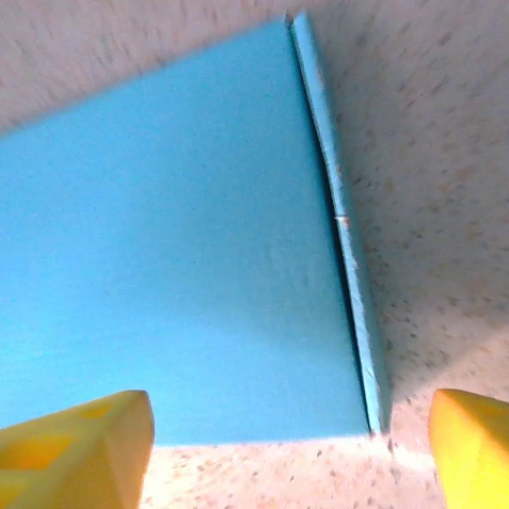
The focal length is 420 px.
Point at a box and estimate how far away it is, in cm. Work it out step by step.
Pixel: (153, 239)
Opposite edges: (107, 91), (176, 444)
Apparent size = √((176 - 107)² + (444 - 91)²) = 360 px
True size ≈ 12.8 cm
Distance = focal length × true size / apparent size = 420 × 12.8 / 360 = 14.9 cm
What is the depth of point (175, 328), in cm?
14.3
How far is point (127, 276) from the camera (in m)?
0.148
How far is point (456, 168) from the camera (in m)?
0.138
